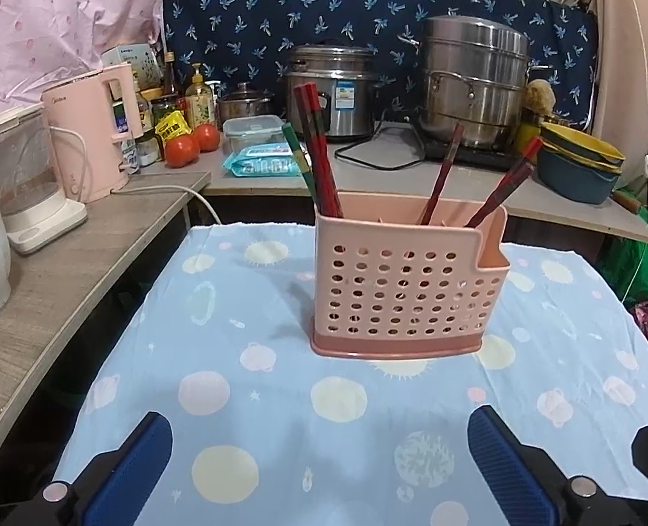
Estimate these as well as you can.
The camera sees the spot at <168, 40> at a depth of 104 centimetres.
The z-distance from the camera to the spot at <591, 73> is 84 centimetres.
Of the spot at <568, 418> and the spot at <29, 308>, the camera is farther from the spot at <29, 308>.
The distance from the camera to the spot at <235, 328> comes out to 38 centimetres.
The z-distance from the camera to the spot at <112, 354> is 34 centimetres.
Straight-line distance, the spot at <235, 328> to the spot at <591, 73>: 126 centimetres.
The spot at <633, 370> has a depth from the camera of 33 centimetres.
Going straight from the spot at <29, 308> to the spot at <633, 370> covers 74 centimetres.
